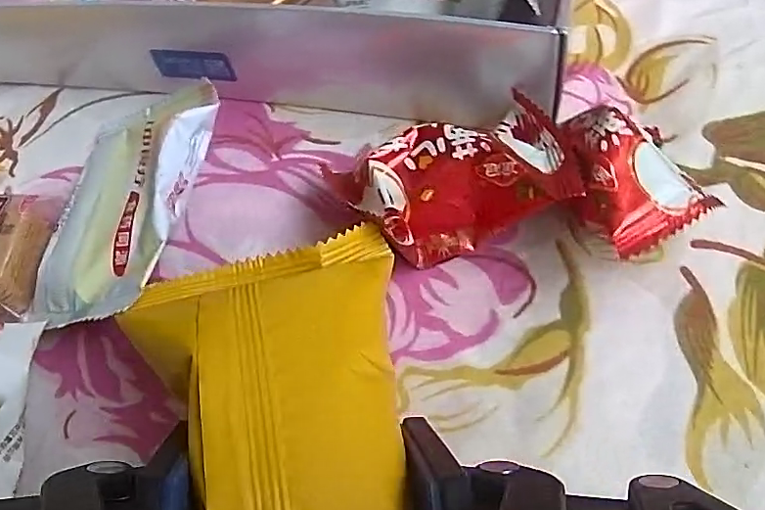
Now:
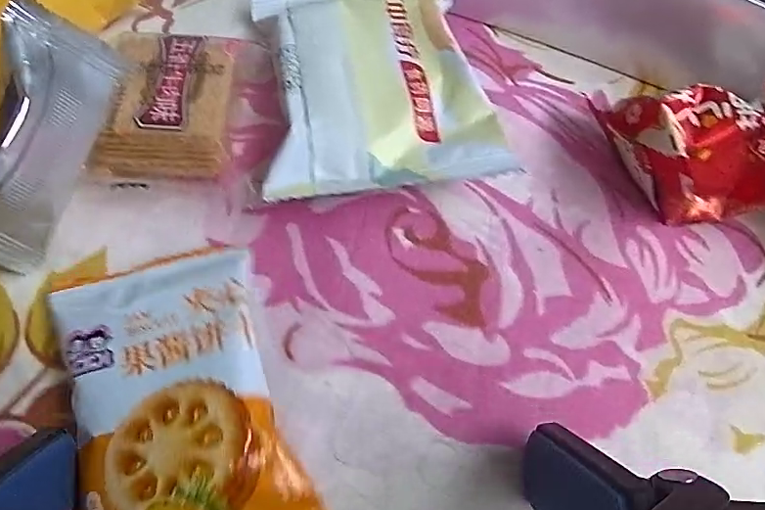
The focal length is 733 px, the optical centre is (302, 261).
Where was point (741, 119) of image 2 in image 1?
[456, 150]
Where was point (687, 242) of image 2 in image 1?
[433, 284]
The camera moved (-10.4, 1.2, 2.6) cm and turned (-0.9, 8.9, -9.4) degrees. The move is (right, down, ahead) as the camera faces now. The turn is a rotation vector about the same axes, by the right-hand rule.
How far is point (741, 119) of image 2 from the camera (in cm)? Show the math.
Match in image 1: (456, 150)
Lens distortion: too large to triangulate
Depth by eye ≈ 16.8 cm
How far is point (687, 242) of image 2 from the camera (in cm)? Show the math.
Match in image 1: (433, 284)
Lens distortion: too large to triangulate
Depth by eye ≈ 18.4 cm
